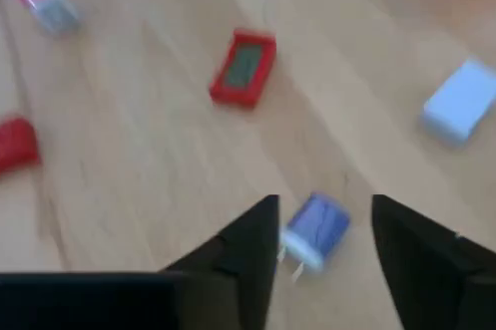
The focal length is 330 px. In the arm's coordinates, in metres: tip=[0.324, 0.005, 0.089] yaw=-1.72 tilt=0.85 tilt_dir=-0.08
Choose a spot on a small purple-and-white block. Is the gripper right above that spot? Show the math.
Small purple-and-white block: at (315, 226)
Where the gripper would land: (327, 253)
Gap right in the image ≈ -0.005 m
Gap up in the image ≈ 0.013 m
Image right, in the arm's axes = (cos(yaw), sin(yaw)) = (cos(-1.72), sin(-1.72)) = (-0.149, -0.989)
Image up, in the arm's axes = (-sin(yaw), cos(yaw)) = (0.989, -0.149)
Move = gap right × image right + gap up × image up = -0.005 × (-0.149, -0.989) + 0.013 × (0.989, -0.149) = (0.014, 0.003) m
Goal = tip + move = (0.324, 0.005) + (0.014, 0.003) = (0.338, 0.008) m
Length of the move = √(0.014² + 0.003²) = 0.014 m
Lined up (within 0.02 m)? 0.014 < 0.02, so yes
